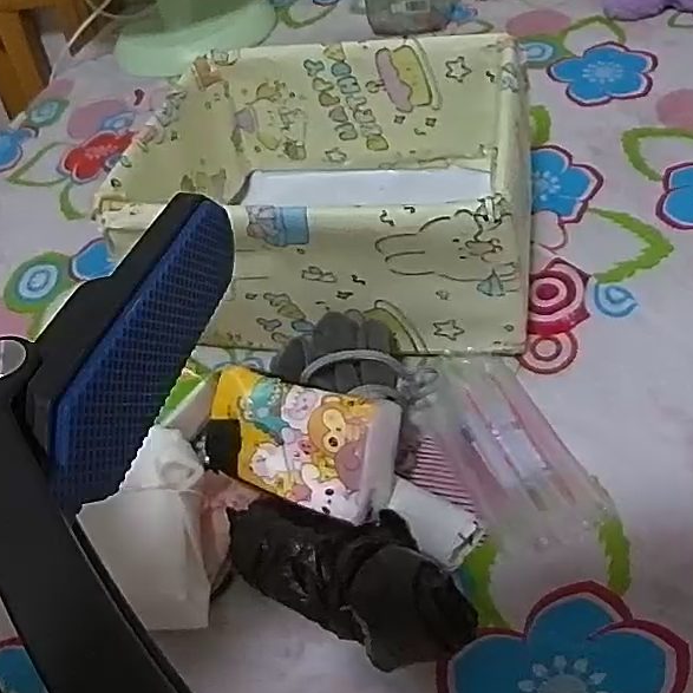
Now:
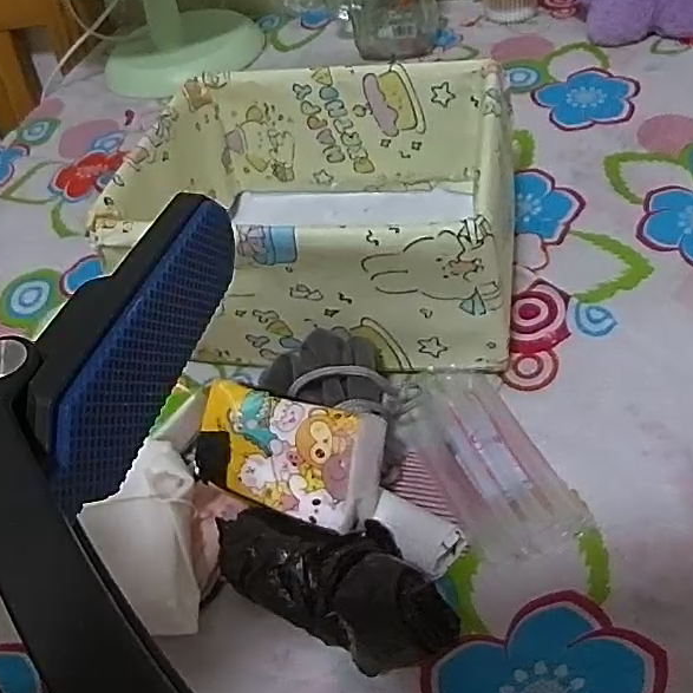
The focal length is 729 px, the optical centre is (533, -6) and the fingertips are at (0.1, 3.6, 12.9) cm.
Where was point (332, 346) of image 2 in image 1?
[345, 329]
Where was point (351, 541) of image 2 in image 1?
[365, 532]
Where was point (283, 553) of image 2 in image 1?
[296, 544]
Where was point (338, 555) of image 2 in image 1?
[352, 547]
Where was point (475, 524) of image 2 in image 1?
[493, 513]
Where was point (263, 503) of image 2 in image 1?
[275, 493]
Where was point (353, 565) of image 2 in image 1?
[368, 558]
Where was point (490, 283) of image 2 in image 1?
[509, 264]
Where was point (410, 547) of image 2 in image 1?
[426, 537]
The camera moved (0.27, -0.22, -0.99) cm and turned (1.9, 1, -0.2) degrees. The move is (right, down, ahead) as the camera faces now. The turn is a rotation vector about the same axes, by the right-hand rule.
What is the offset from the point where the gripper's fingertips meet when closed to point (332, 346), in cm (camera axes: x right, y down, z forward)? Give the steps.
Match in image 1: (345, 329)
Lens distortion: too large to triangulate
Depth: about 28.5 cm
Right of the camera: about -8.8 cm
Down from the camera: about 15.5 cm
Offset = (right, down, depth) - fingertips = (-8.8, 15.5, 28.5) - (0.1, 3.6, 12.9) = (-8.9, 11.9, 15.6) cm
Between the fingers? no
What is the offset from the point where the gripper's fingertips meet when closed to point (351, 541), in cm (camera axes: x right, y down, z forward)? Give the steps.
Match in image 1: (365, 532)
Lens distortion: too large to triangulate
Depth: about 20.6 cm
Right of the camera: about -6.7 cm
Down from the camera: about 20.1 cm
Offset = (right, down, depth) - fingertips = (-6.7, 20.1, 20.6) - (0.1, 3.6, 12.9) = (-6.8, 16.5, 7.7) cm
Between the fingers? no
